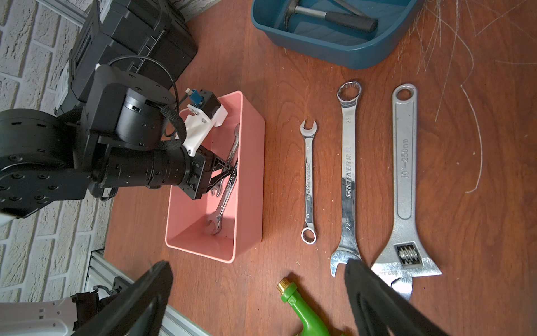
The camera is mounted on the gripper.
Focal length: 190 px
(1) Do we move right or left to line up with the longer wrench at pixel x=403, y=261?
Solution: right
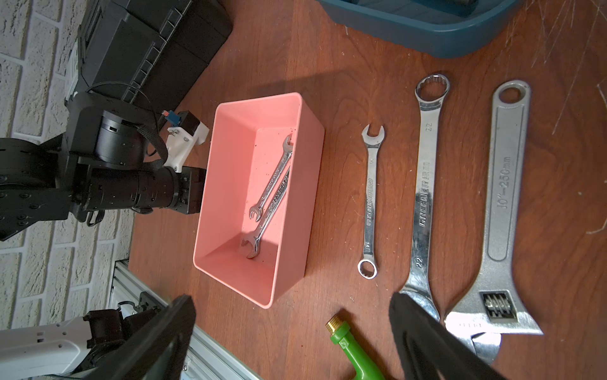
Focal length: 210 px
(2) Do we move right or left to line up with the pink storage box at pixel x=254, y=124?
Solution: left
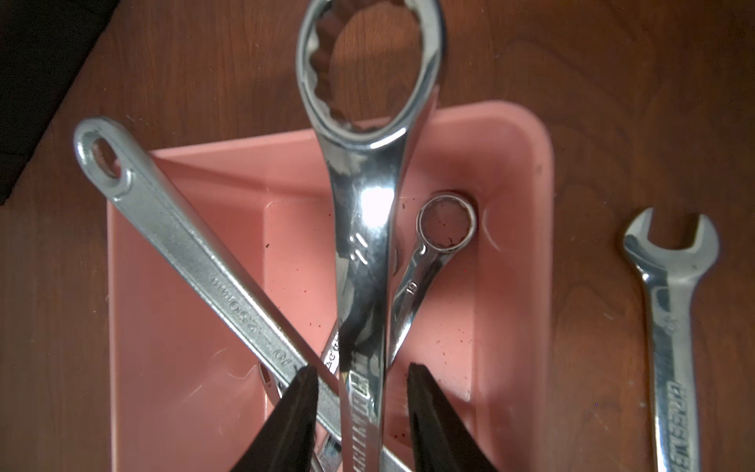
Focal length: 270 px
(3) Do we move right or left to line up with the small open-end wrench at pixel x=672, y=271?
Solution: right
